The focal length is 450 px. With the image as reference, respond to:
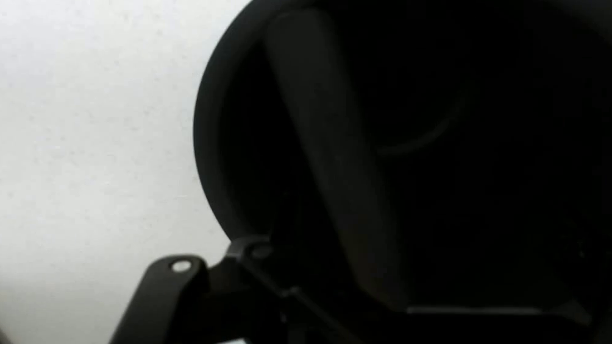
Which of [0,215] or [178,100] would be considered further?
[0,215]

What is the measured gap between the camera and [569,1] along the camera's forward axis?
11.2 centimetres

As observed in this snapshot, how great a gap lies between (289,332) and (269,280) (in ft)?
0.04

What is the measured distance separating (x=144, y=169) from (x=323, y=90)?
0.816 ft

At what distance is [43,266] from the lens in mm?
416

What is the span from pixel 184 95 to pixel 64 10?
0.292ft

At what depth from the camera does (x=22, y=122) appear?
13.55 inches

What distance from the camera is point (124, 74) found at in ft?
1.05

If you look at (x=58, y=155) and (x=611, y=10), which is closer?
(x=611, y=10)

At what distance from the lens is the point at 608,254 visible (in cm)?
12.0

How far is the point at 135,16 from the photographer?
30.1 cm

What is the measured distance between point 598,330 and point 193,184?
32.0 cm

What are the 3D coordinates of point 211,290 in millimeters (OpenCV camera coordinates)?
(-23, 29, 113)

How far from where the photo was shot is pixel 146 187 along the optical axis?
0.37 m

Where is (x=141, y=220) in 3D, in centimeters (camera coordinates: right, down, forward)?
(-13.7, 4.0, 38.6)

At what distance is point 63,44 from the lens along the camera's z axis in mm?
313

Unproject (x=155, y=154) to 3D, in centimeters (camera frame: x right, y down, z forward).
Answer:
(-11.5, -1.3, 35.3)

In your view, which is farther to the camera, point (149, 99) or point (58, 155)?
point (58, 155)

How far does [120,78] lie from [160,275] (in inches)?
9.94

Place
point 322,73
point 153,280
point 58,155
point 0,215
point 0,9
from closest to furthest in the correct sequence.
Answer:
point 153,280
point 322,73
point 0,9
point 58,155
point 0,215

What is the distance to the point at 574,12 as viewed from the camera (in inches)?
4.48

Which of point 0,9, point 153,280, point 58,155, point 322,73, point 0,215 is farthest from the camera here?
point 0,215

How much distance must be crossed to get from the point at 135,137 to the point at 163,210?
0.222 feet
